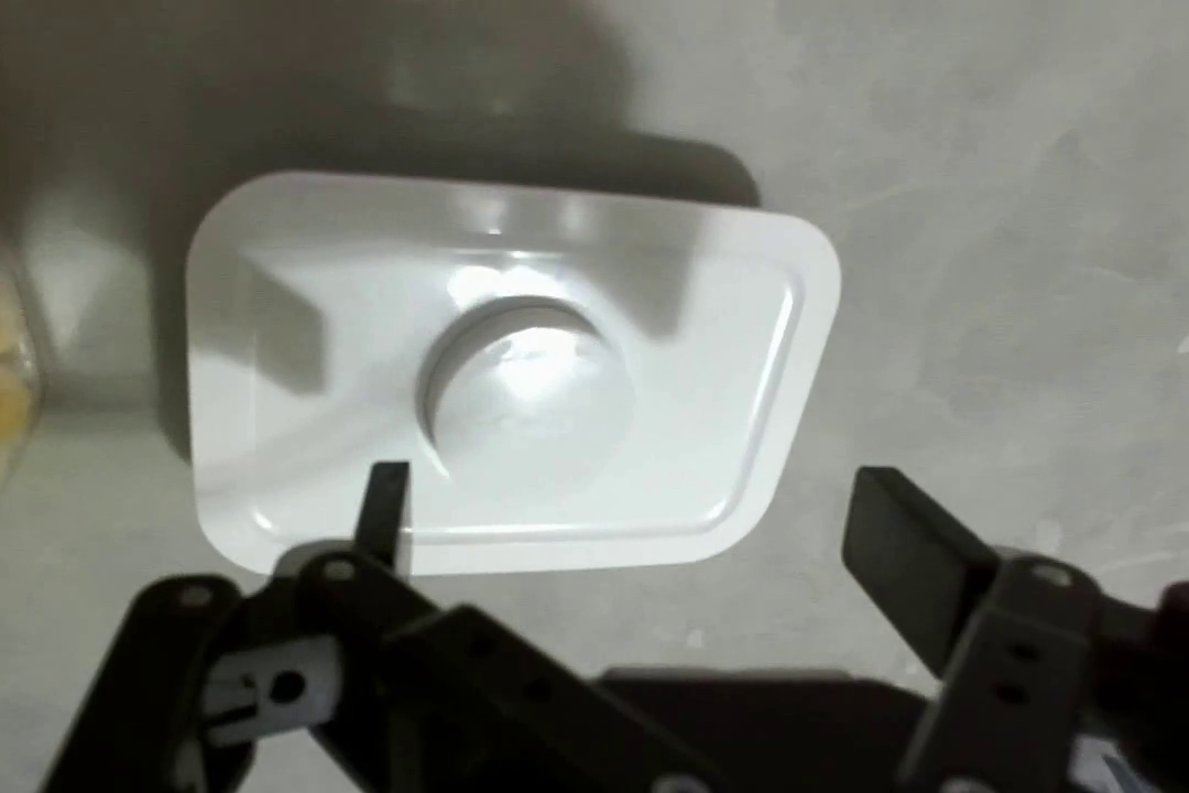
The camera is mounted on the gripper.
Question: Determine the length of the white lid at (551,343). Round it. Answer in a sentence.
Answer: Along its longest axis, the white lid at (551,343) measures 17cm.

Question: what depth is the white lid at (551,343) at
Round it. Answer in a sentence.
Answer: Seen from the camera, the white lid at (551,343) lies at a depth of 21cm.

